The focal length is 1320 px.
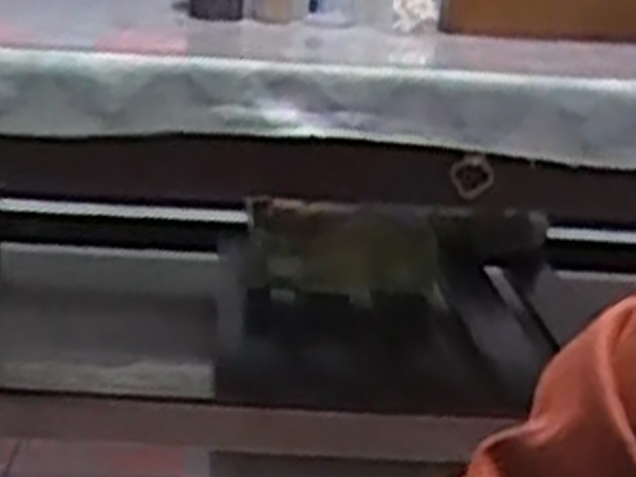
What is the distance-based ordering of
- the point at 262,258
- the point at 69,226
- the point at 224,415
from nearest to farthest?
the point at 224,415
the point at 262,258
the point at 69,226

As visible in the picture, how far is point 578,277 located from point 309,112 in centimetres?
89.9

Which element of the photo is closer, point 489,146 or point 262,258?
point 489,146

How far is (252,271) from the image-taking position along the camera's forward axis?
76.03 inches

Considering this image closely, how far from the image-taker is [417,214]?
1583 mm

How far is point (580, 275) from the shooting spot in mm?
2131

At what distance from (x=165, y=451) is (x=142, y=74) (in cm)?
43.2

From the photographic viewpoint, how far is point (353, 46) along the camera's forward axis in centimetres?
153.2

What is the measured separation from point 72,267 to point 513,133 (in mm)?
1097

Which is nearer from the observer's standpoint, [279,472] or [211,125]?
[211,125]

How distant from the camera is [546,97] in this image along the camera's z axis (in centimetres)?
138.1

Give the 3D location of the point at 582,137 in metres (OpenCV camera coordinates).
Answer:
(0.259, -0.100, 1.322)

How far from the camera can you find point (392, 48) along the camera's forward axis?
155.0 centimetres

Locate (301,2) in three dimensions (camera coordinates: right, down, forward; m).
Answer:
(-0.021, -0.304, 1.711)

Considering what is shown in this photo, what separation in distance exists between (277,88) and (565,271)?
0.906 m

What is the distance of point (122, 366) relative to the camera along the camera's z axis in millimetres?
2532

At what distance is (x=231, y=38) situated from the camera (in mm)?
1552

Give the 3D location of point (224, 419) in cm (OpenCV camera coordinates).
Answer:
(-10.7, 20.7, 150.9)

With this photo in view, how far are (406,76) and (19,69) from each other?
407 mm

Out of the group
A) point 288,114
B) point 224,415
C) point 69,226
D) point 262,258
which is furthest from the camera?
point 69,226

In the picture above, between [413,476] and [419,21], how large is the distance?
54.4 centimetres

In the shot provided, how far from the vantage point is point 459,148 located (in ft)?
4.525

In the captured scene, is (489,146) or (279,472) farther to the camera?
(279,472)
